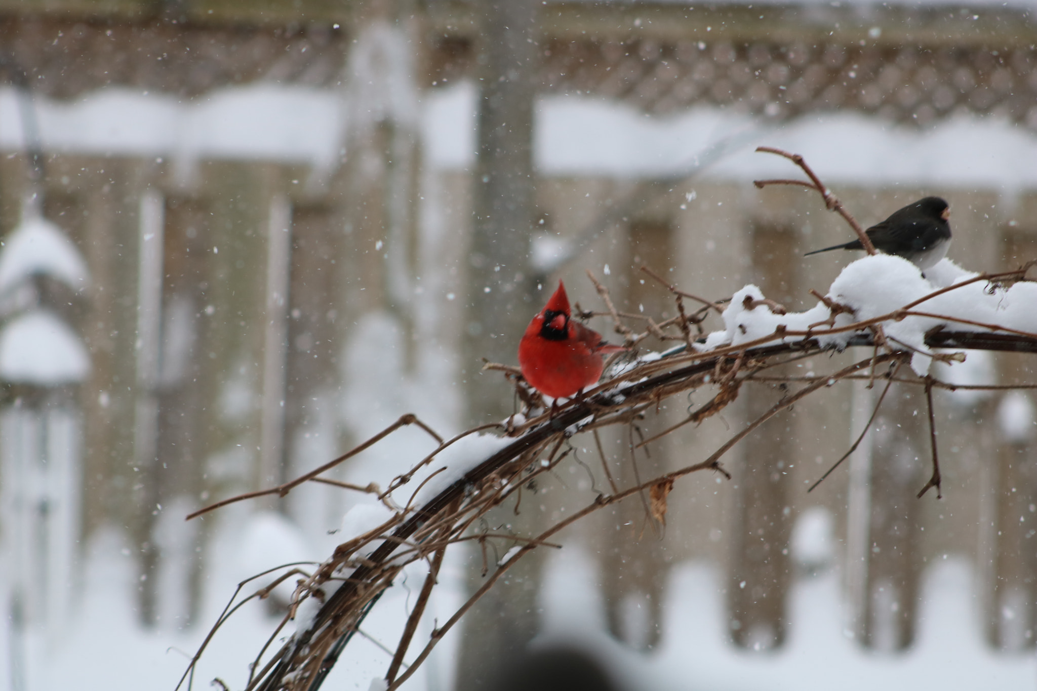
Query: Check whether pixel (952, 321) lies at a greater depth than the red cardinal. Answer yes or no.
Result: No.
Query: What is the distance between the camera and the bare twig at (324, 469)? Use centimeters.
Result: 103.2 cm.
Query: Looking at this photo, what's the depth of pixel (991, 287)? Use centimeters.
Result: 94.8 cm.
Query: Can you tell how far pixel (419, 535) is from the camera? Use centimeters.
Result: 101.5 cm.
